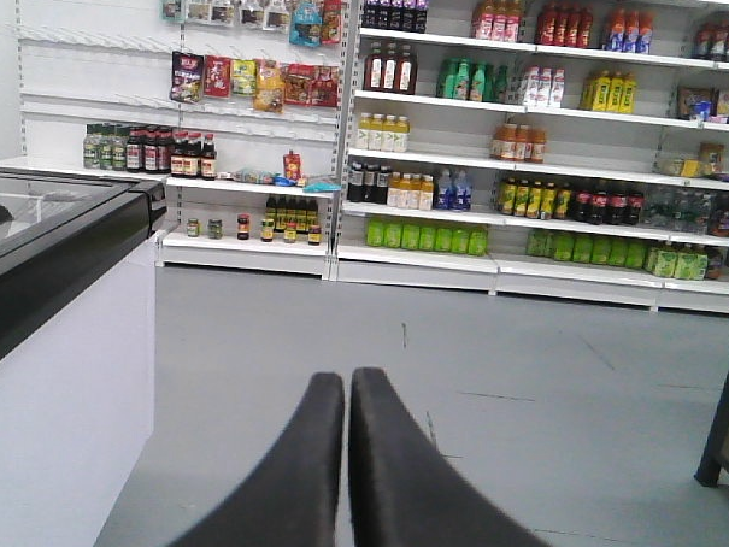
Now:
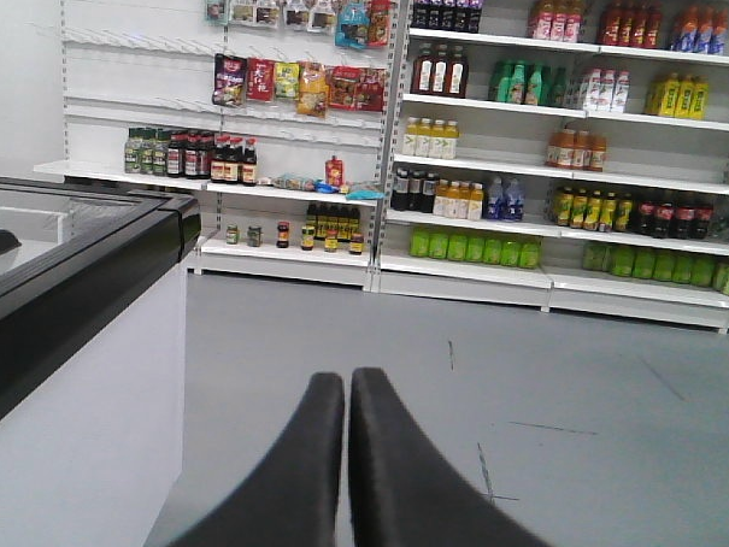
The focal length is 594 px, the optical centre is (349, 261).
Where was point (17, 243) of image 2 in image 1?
[10, 217]
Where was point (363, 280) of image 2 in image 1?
[321, 269]
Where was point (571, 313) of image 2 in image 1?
[516, 296]
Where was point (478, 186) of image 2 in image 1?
[429, 178]
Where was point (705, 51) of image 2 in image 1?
[632, 50]
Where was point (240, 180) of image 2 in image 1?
[199, 174]
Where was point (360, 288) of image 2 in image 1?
[319, 277]
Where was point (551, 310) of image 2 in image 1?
[498, 293]
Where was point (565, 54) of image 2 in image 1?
[506, 53]
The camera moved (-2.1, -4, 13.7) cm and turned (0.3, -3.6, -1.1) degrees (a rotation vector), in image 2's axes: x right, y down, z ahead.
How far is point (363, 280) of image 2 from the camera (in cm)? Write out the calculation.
Match in image 1: (321, 269)
Lens distortion: small
With the camera's turn undone = (321, 269) rotated by (-0.3, 3.6, 1.1) degrees = (358, 272)
Disparity in y = 272 - 280 = -8 px, too small to triangulate
Estimated depth ~ 302.8 cm
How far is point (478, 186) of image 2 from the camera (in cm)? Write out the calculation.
Match in image 1: (429, 178)
Lens distortion: small
With the camera's turn undone = (429, 178) rotated by (-0.3, 3.6, 1.1) degrees = (469, 182)
Disparity in x = 469 - 478 = -9 px, too small to triangulate
Estimated depth ~ 298.1 cm
